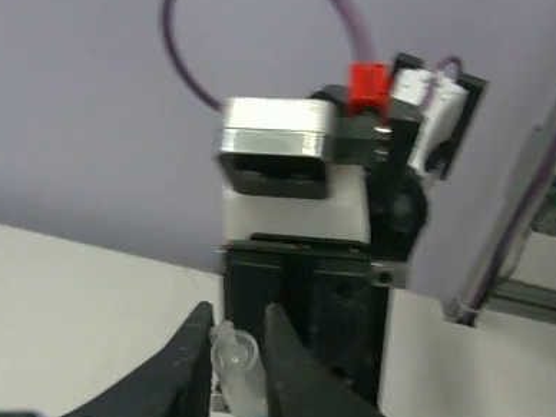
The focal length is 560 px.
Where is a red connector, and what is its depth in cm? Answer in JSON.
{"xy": [368, 86], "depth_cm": 20.6}
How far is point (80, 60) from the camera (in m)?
0.731
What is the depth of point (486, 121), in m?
0.715
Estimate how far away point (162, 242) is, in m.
0.865
